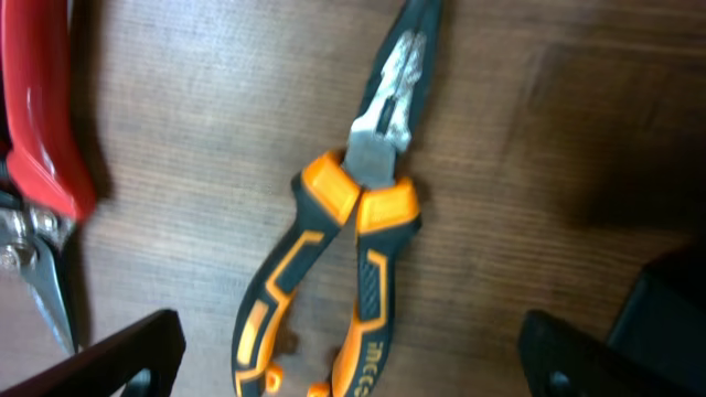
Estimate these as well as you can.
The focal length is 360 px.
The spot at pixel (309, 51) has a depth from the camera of 113 millimeters.
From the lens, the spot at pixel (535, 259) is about 128 millimeters away.
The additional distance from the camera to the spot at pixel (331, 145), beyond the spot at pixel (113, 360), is 53 millimeters.
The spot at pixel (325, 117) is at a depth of 119 millimeters.
